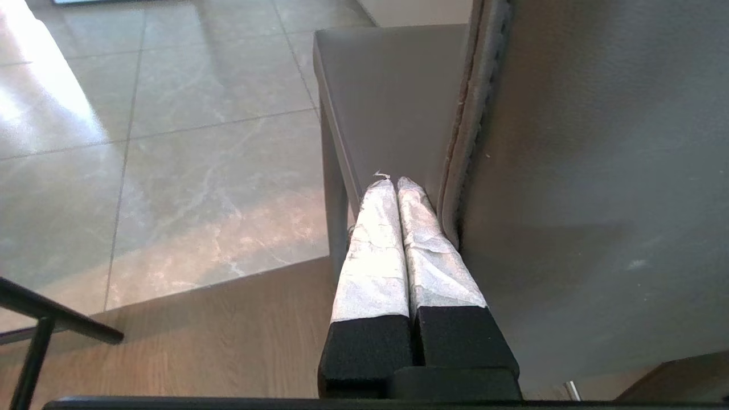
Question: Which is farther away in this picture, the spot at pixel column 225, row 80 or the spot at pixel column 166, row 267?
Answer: The spot at pixel column 225, row 80

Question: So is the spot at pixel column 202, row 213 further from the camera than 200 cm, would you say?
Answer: No

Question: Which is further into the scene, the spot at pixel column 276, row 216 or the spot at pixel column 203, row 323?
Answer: The spot at pixel column 276, row 216

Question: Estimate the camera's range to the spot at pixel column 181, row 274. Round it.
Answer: 86 cm

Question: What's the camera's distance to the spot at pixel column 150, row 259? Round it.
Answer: 88 cm

